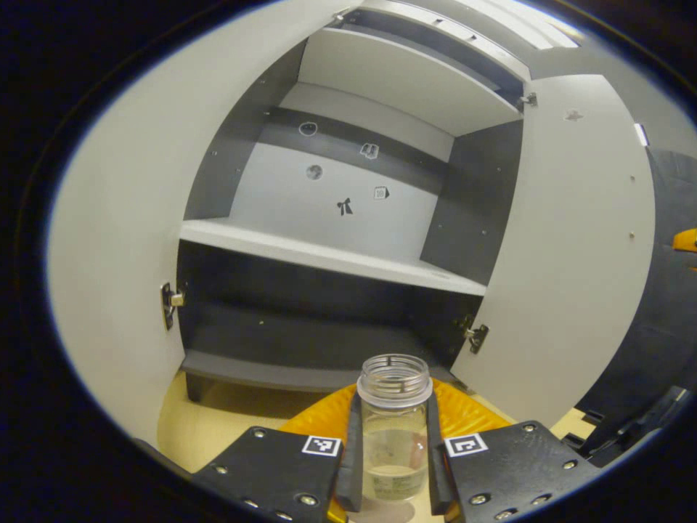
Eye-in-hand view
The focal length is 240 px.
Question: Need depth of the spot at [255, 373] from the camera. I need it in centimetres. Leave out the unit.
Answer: 27.2

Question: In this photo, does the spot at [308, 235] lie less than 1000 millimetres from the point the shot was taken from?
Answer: Yes

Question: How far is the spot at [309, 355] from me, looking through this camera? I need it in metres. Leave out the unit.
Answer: 0.353

